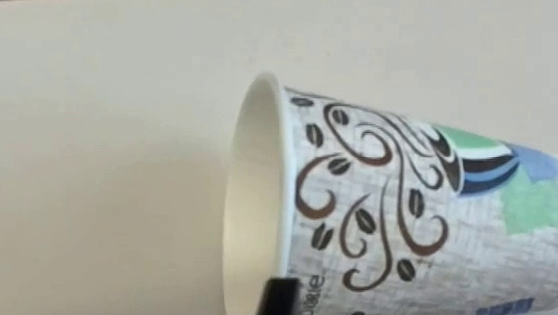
Distance, the spot at (297, 9) to the paper coffee cup at pixel (451, 232)? Use a full sentence.
=> The spot at (297, 9) and the paper coffee cup at pixel (451, 232) are 11.5 cm apart.
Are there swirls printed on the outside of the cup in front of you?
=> Yes, brown ones.
how far past the spot at (357, 155) is the spot at (297, 9), depth-wise
Use a full sentence.
=> The camera's distance to the spot at (297, 9) is greater than its distance to the spot at (357, 155) by 8.3 cm.
Say how far the spot at (82, 146) is from the spot at (357, 155). Use a full sentence.
=> The real-world distance between the spot at (82, 146) and the spot at (357, 155) is approximately 12.1 cm.
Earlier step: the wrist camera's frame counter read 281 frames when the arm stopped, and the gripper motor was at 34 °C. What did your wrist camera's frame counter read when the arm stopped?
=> 281 frames
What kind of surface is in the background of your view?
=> A plain, pale surface
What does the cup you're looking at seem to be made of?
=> It seems to be made of paper.
What's the camera depth reading for the paper coffee cup at pixel (451, 232)? Use a full sentence.
=> The paper coffee cup at pixel (451, 232) sits 20.6 cm from the camera.
